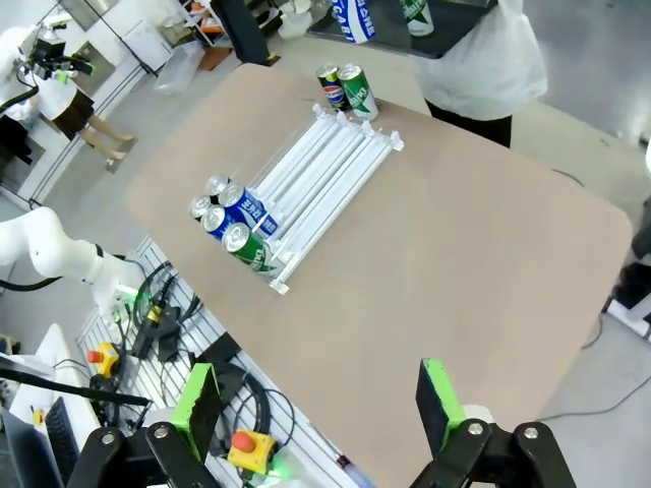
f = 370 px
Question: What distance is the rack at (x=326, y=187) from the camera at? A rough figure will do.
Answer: It's roughly 0.73 metres from the lens.

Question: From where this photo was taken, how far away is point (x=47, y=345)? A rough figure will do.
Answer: Around 1.05 metres.

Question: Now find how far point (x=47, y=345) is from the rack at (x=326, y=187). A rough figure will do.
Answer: Roughly 1.17 metres.

